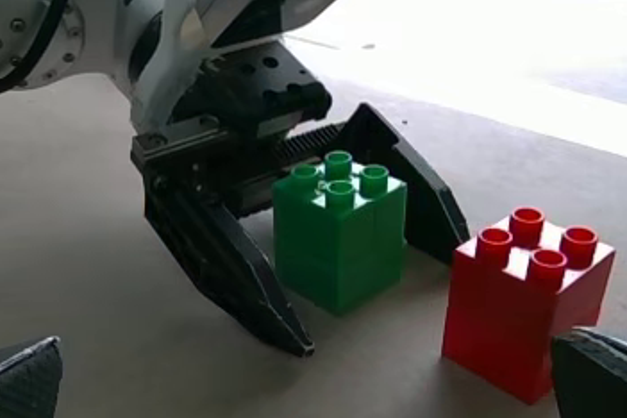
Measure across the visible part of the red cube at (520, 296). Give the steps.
Physical size ≈ 4.6 cm
Edges: (479, 373), (558, 227)
Apparent size = √((558 − 479)² + (373 − 227)²) = 166 px
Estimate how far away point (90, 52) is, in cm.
28.8
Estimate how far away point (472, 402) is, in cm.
19.4
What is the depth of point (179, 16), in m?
0.225
